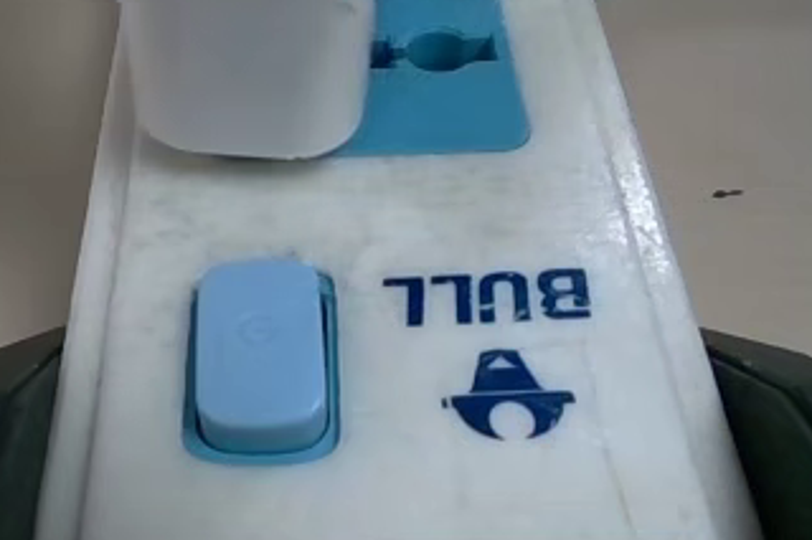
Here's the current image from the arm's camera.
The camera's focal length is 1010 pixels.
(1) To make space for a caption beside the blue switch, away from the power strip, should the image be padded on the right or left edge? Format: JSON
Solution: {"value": "left"}
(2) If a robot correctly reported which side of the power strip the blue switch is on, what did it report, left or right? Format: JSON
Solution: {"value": "left"}
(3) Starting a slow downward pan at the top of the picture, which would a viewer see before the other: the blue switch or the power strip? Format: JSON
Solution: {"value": "the blue switch"}
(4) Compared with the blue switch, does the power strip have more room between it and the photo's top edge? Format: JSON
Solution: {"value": "yes"}
